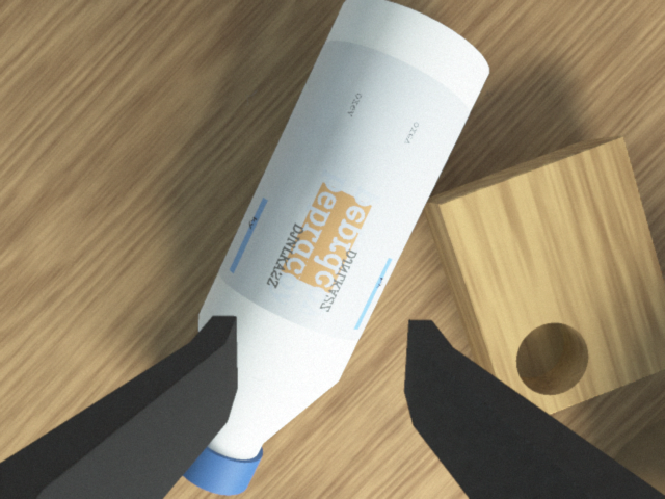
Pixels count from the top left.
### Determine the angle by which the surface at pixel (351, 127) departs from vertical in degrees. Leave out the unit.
71

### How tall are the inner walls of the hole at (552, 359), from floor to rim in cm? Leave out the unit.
1.9

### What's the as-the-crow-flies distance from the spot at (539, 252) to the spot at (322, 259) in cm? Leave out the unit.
8.6

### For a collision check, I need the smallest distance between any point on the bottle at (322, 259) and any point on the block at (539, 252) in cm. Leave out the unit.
0.5

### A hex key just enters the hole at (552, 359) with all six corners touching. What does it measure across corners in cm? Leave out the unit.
2.8

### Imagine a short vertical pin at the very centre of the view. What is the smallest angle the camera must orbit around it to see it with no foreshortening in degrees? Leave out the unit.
82

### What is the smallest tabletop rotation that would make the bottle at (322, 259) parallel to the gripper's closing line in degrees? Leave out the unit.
66

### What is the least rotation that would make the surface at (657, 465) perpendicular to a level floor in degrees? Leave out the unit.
2

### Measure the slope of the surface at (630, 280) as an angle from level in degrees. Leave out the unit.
0

